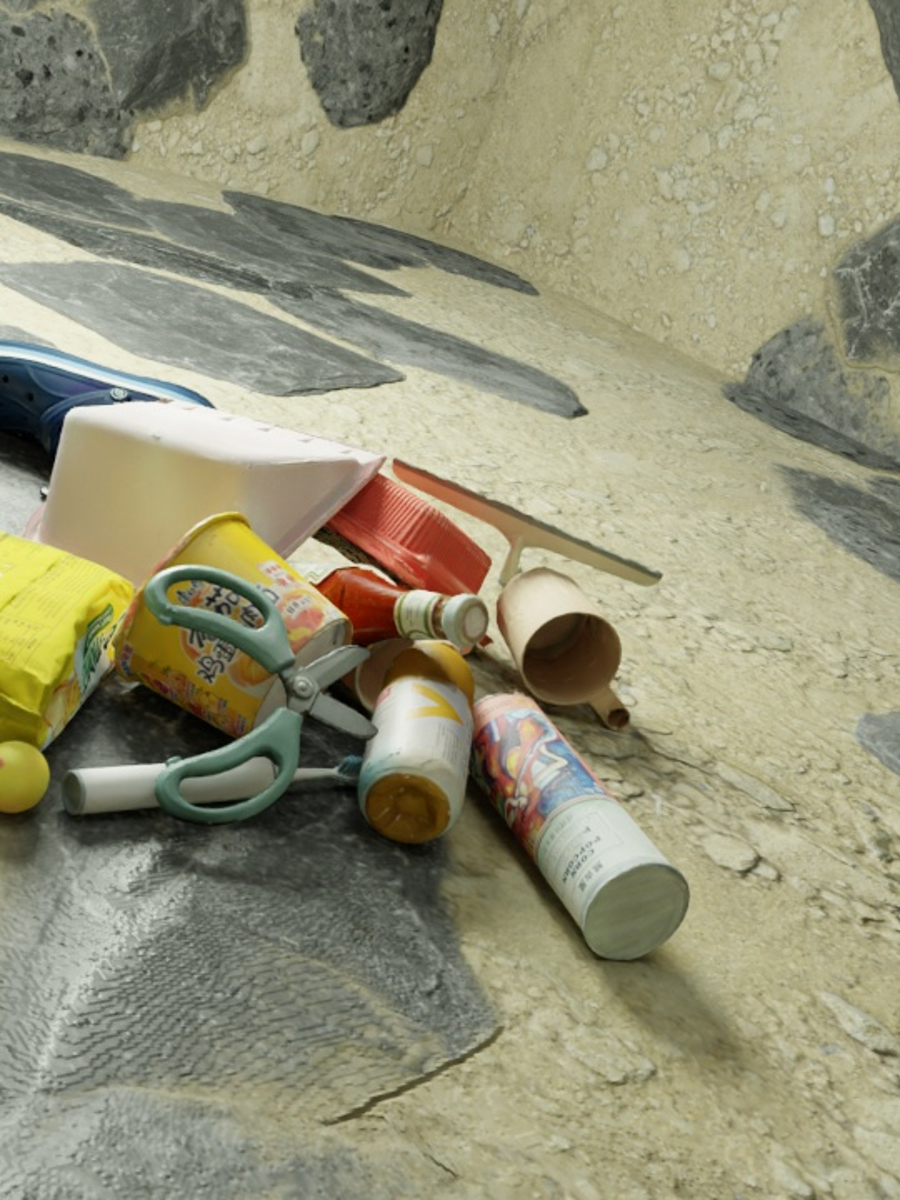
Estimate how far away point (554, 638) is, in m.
1.234
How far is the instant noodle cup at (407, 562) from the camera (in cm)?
130.3
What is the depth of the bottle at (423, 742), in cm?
102.9
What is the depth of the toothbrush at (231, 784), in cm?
94.9
